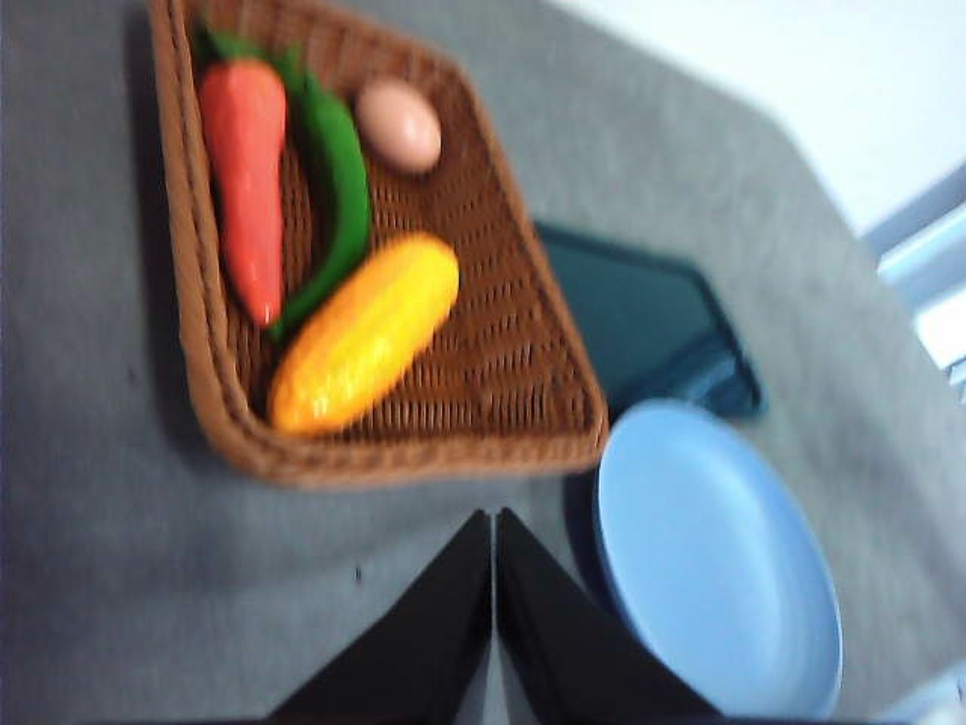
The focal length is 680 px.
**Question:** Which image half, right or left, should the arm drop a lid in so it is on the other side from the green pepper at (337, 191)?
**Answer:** Right

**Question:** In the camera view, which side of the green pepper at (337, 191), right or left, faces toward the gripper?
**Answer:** Right

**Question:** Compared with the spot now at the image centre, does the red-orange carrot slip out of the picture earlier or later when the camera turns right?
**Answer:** Earlier

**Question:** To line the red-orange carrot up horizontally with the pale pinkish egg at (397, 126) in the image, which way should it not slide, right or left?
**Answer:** Left

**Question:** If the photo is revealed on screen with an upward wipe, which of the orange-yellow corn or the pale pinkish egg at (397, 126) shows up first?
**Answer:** The orange-yellow corn

